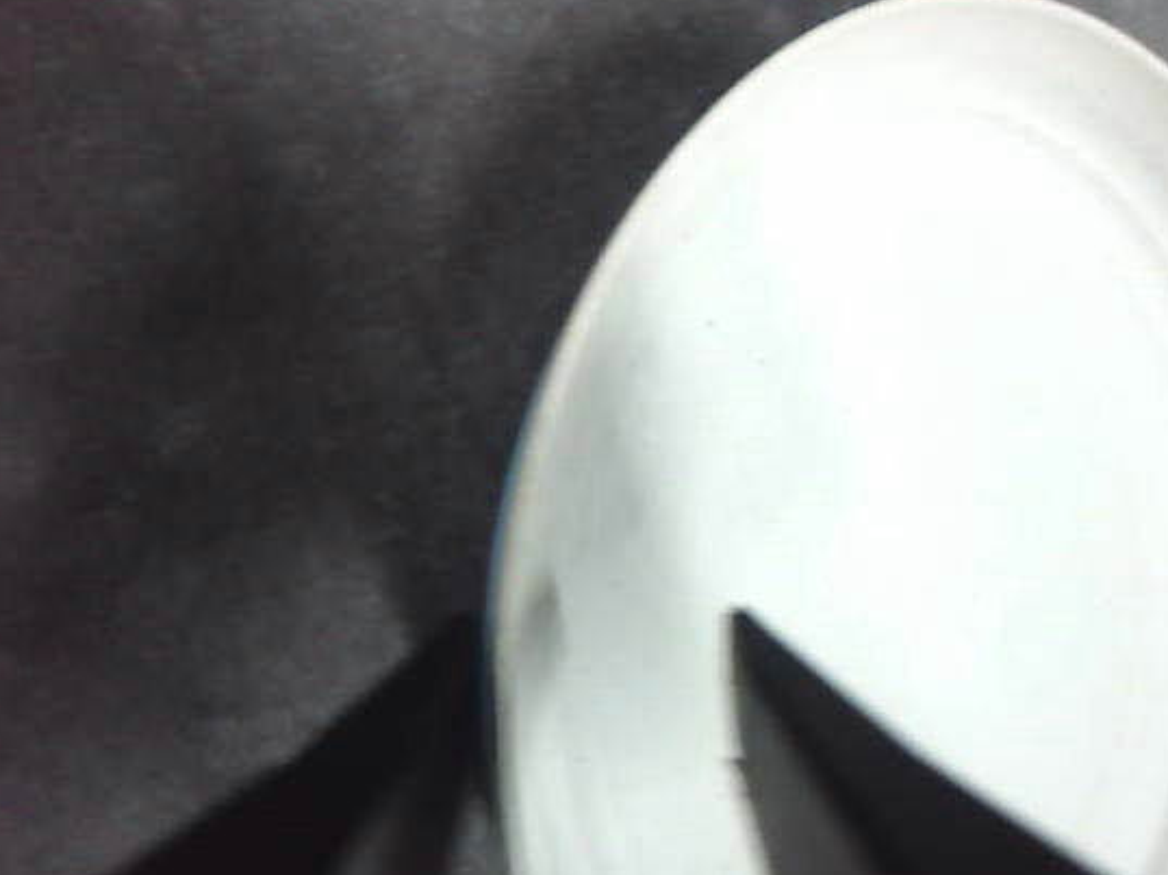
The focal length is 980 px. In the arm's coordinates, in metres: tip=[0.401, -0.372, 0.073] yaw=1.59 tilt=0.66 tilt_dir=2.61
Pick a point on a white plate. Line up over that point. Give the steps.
White plate: at (917, 381)
Where the gripper would land: (557, 634)
Error right in the image ≈ 0.073 m
Error up in the image ≈ 0.046 m
Image right, in the arm's axes = (cos(yaw), sin(yaw)) = (cos(1.59), sin(1.59)) = (-0.019, 1.000)
Image up, in the arm's axes = (-sin(yaw), cos(yaw)) = (-1.000, -0.019)
Move = error right × image right + error up × image up = 0.073 × (-0.019, 1.000) + 0.046 × (-1.000, -0.019) = (-0.047, 0.072) m
Goal = tip + move = (0.401, -0.372) + (-0.047, 0.072) = (0.354, -0.300) m
Length of the move = √((-0.047)² + 0.072²) = 0.086 m
Lined up before the move (within 0.02 m)? 0.086 ≥ 0.02, so no
